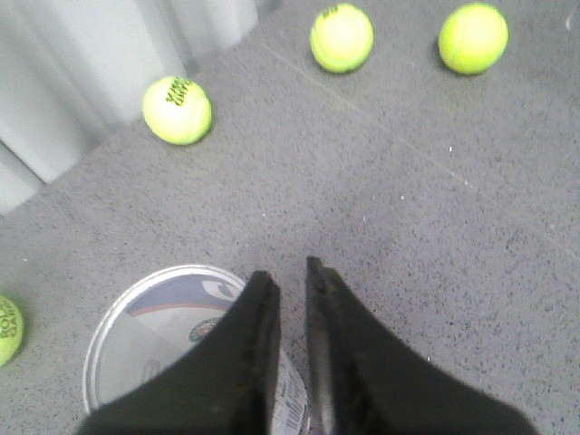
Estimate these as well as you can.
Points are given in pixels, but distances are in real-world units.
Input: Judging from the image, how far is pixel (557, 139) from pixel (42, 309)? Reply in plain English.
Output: In the real scene, pixel (557, 139) and pixel (42, 309) are separated by 52 cm, point to point.
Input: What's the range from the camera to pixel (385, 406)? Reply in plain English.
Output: The range from the camera to pixel (385, 406) is 6 cm.
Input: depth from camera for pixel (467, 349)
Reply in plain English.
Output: Looking through the camera, pixel (467, 349) is about 35 cm away.
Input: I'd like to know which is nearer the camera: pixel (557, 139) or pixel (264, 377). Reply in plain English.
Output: Pixel (557, 139) and pixel (264, 377) differ in depth, and the closer of them is pixel (264, 377).
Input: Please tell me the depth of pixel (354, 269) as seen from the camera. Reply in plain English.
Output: From the look of it, pixel (354, 269) is 40 cm from the camera.
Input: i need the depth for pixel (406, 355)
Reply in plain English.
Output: The depth of pixel (406, 355) is 8 cm.
